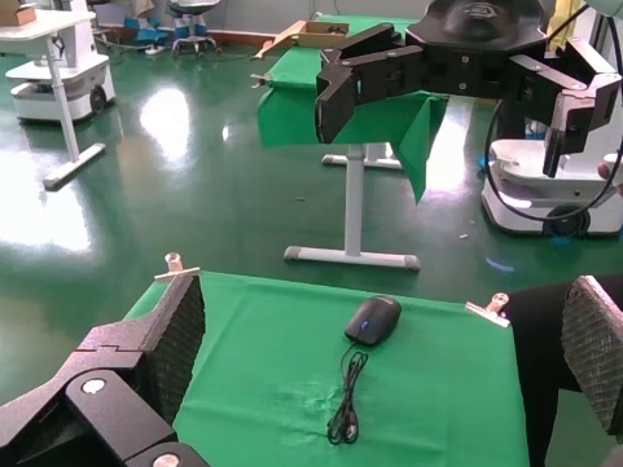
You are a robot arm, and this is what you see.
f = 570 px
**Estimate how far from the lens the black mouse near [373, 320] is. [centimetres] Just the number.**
81.6

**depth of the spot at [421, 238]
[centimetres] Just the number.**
249.0

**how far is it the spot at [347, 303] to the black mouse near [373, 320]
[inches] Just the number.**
3.5

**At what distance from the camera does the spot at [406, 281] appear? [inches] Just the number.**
87.1

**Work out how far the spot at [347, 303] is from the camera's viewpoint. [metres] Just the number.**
0.898

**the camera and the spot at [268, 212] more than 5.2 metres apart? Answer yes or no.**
no

